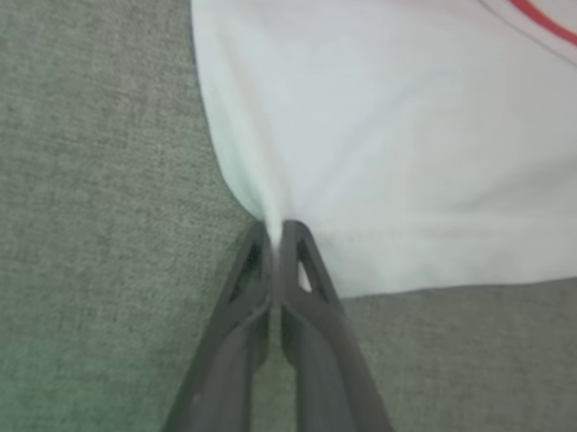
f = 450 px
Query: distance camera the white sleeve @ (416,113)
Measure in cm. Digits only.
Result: 11.6
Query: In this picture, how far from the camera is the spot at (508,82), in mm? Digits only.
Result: 125
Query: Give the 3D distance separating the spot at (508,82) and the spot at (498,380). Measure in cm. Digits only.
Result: 8.3
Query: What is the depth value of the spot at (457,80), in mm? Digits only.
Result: 121
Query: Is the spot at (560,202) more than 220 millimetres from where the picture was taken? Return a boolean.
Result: false
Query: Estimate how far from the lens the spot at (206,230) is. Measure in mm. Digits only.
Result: 96
